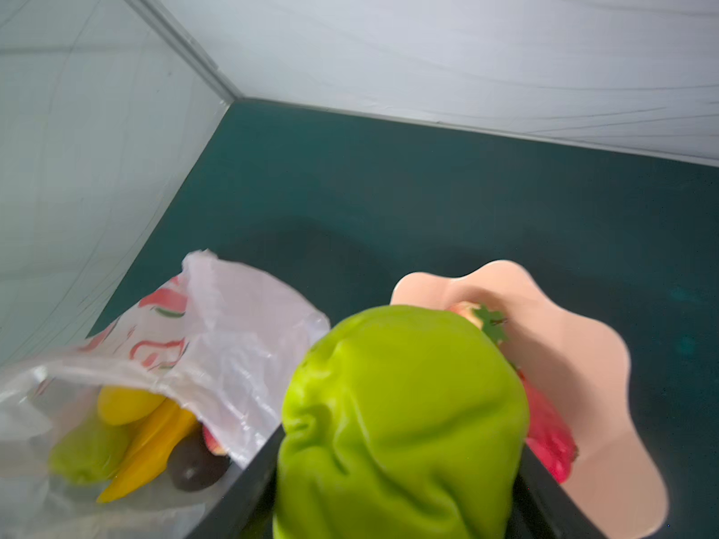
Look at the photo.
### Tell me how far into the scene the spot at (x=519, y=282) sits, measured from the camera. Use a full sentence.
The distance from the camera to the spot at (x=519, y=282) is 26.3 centimeters.

### How far does the spot at (x=309, y=214) lie from the point of view of this shot? Use a full sentence.
The image puts the spot at (x=309, y=214) at a depth of 49.2 centimeters.

### Which is farther from the spot the photo was taken from, the spot at (x=110, y=200) or the spot at (x=230, y=427)? Use a full sentence.
Of the spot at (x=110, y=200) and the spot at (x=230, y=427), the camera is farther from the spot at (x=110, y=200).

### Let me know the depth of the spot at (x=506, y=306). Tell me briefly.
The depth of the spot at (x=506, y=306) is 27.9 centimeters.

### Can you estimate how far the spot at (x=110, y=200) is from the spot at (x=654, y=99)? Use a full sentence.
In the real scene, the spot at (x=654, y=99) and the spot at (x=110, y=200) are separated by 85.5 centimeters, point to point.

